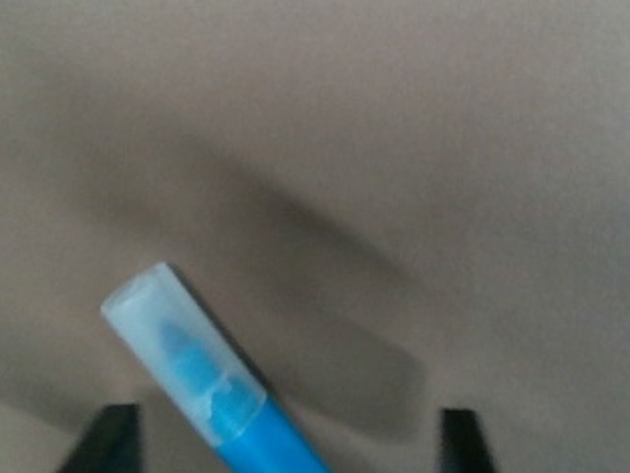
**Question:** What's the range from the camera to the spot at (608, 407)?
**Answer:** The spot at (608, 407) sits about 166mm away.

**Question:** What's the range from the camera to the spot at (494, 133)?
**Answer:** The spot at (494, 133) sits about 144mm away.

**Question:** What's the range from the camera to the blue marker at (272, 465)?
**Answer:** The blue marker at (272, 465) sits about 164mm away.

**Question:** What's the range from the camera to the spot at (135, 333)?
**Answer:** The spot at (135, 333) sits about 158mm away.

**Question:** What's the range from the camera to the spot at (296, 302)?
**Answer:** The spot at (296, 302) sits about 159mm away.

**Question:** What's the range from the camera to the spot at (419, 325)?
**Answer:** The spot at (419, 325) sits about 160mm away.

